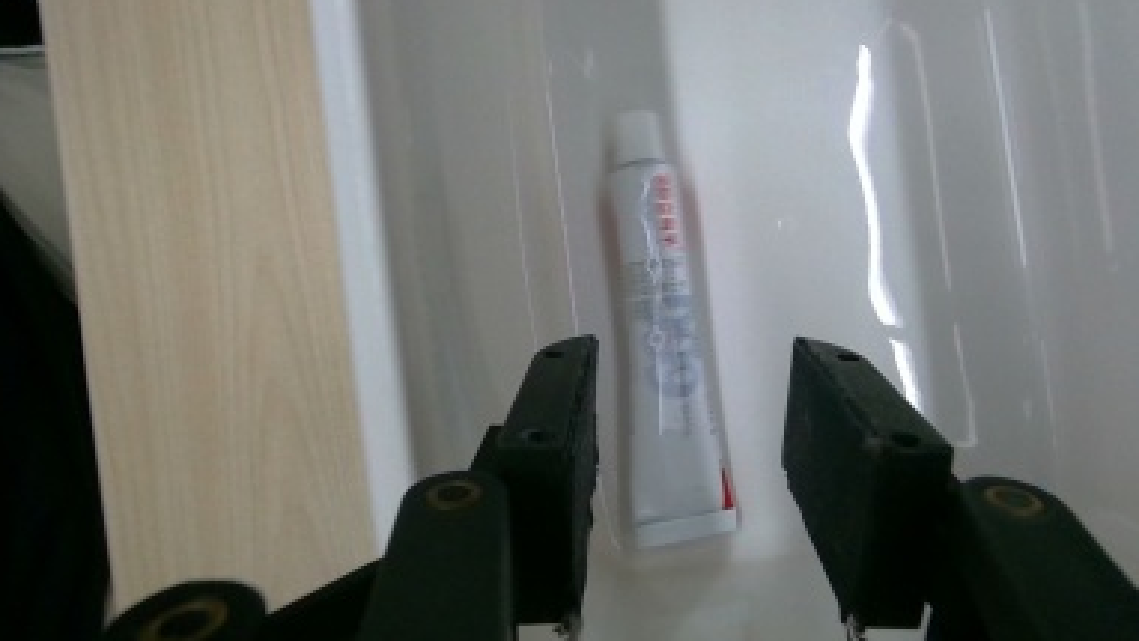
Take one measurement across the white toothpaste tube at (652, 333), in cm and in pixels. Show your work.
Actual span ≈ 14.0 cm
Opposite edges: (617, 130), (688, 541)
Span in the image = √((688 − 617)² + (541 − 130)²) = 417 px
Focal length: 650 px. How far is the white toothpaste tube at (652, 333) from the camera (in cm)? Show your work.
Distance = focal length × actual span / span in the image = 650 × 14.0 / 417 = 21.8 cm
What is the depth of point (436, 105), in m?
0.227
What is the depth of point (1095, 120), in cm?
21.5
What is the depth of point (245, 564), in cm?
22.9
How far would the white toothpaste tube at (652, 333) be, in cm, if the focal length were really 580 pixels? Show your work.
Distance = focal length × actual span / span in the image = 580 × 14.0 / 417 = 19.5 cm
